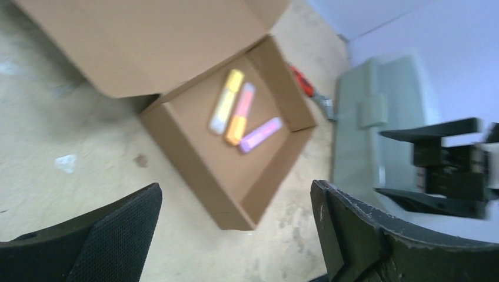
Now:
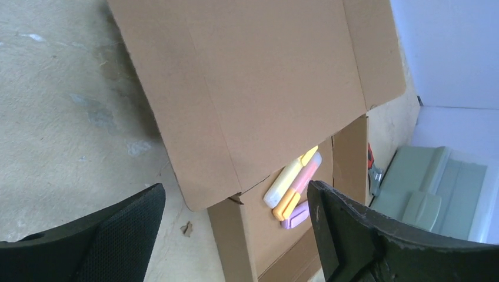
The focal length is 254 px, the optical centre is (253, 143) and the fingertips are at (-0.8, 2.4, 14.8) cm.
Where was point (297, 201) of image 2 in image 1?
[244, 124]
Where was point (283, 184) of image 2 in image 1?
[221, 110]
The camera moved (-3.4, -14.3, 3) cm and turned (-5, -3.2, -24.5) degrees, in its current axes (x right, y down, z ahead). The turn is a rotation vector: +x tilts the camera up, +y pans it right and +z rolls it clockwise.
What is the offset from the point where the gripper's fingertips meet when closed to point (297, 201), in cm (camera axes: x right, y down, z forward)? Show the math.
In image 1: (244, 124)
Lens distortion: small
Corrected for the turn = (244, 124) rotated by (5, 3.2, 24.5) degrees = (271, 103)
Disparity in y = 103 - 201 = -98 px
Pixels from centre = 103 - 143 = -40 px
Depth = (focal length * move down - pixels from centre * move ahead) / disparity = (254 * (-14.3) - (-40) * 3) / (-98) = (-3632.2 - (-120)) / (-98) = -3512.2 / (-98) = 35.8 cm
Right of the camera = (x - centre x) * depth / focal length = (297 - 253) * 35.8 / 254 = 6.2 cm
Down from the camera = (y - centre y) * depth / focal length = (201 - 143) * 35.8 / 254 = 8.2 cm
From the fingertips = (right, down, depth) - fingertips = (6.2, 8.2, 35.8) - (-0.8, 2.4, 14.8) = (7.0, 5.8, 21.0) cm
Would the fingertips close on that exact spot? no
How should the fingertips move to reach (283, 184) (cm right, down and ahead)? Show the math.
In image 1: (221, 110)
Lens distortion: small
Corrected for the turn = (221, 110) rotated by (5, 3.2, 24.5) degrees = (256, 80)
Disparity in y = 80 - 184 = -104 px
Pixels from centre = 80 - 143 = -63 px
Depth = (focal length * move down - pixels from centre * move ahead) / disparity = (254 * (-14.3) - (-63) * 3) / (-104) = (-3632.2 - (-189)) / (-104) = -3443.2 / (-104) = 33.1 cm
Right of the camera = (x - centre x) * depth / focal length = (283 - 253) * 33.1 / 254 = 3.9 cm
Down from the camera = (y - centre y) * depth / focal length = (184 - 143) * 33.1 / 254 = 5.3 cm
From the fingertips = (right, down, depth) - fingertips = (3.9, 5.3, 33.1) - (-0.8, 2.4, 14.8) = (4.7, 2.9, 18.3) cm
Would the fingertips close on that exact spot? no
